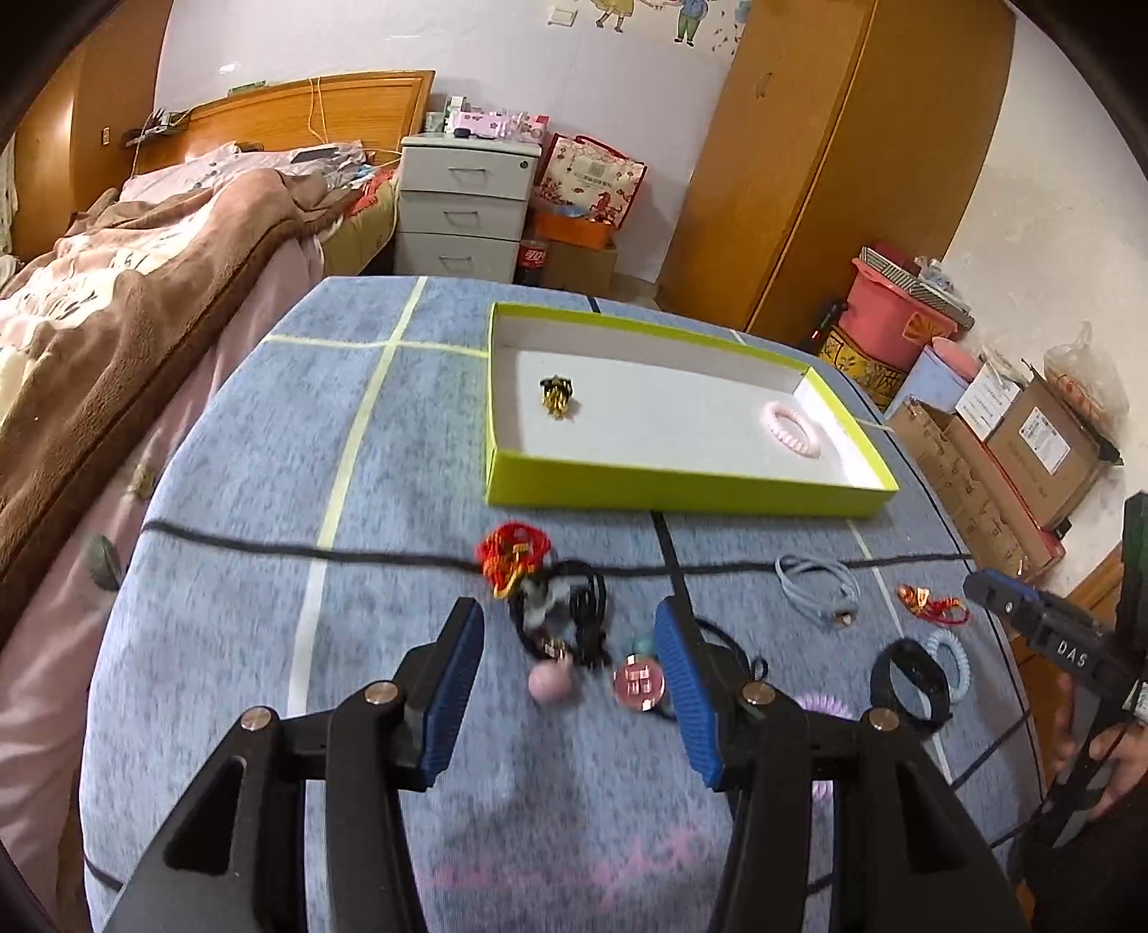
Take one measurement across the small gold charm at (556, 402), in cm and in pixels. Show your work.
True size ≈ 2.6 cm
Edge pixels: (556, 375), (556, 419)
Apparent size = 419 - 375 = 44 px
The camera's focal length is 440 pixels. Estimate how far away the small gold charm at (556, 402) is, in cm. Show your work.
Depth = focal length × true size / apparent size = 440 × 2.6 / 44 = 26.0 cm
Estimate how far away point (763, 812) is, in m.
0.047
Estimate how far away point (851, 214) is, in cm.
76.2
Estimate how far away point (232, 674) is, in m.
0.115
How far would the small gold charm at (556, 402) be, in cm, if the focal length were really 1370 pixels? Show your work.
Depth = focal length × true size / apparent size = 1370 × 2.6 / 44 = 81.0 cm
